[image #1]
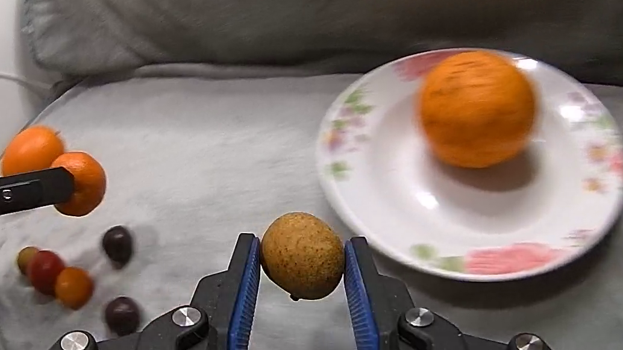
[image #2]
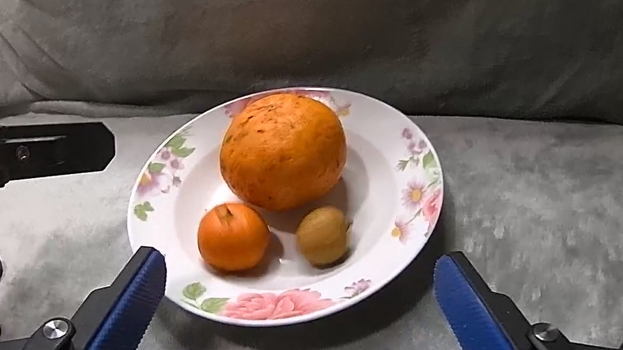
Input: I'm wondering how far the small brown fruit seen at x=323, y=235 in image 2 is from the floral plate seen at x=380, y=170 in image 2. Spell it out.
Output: seven centimetres
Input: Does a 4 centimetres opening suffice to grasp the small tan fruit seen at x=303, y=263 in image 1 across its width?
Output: yes
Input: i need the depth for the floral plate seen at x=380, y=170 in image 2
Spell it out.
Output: twenty-two centimetres
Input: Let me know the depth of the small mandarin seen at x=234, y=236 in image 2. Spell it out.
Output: eighteen centimetres
